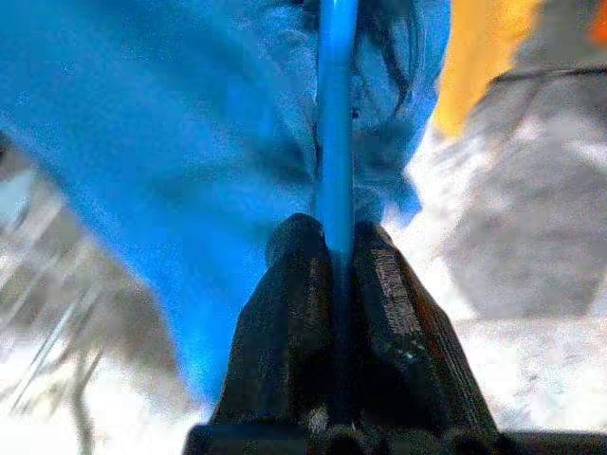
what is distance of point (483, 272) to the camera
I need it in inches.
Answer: 32.3
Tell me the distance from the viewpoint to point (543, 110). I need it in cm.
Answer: 100.5
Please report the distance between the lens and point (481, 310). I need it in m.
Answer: 0.779
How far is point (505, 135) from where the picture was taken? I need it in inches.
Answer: 39.4
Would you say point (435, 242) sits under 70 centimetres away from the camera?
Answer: no
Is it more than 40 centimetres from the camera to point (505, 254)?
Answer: yes
